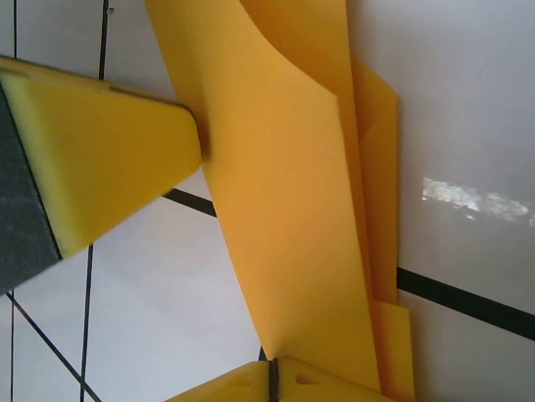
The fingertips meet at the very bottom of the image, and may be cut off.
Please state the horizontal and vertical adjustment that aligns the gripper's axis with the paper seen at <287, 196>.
right 2 mm and up 45 mm

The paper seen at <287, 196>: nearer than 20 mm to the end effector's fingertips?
no

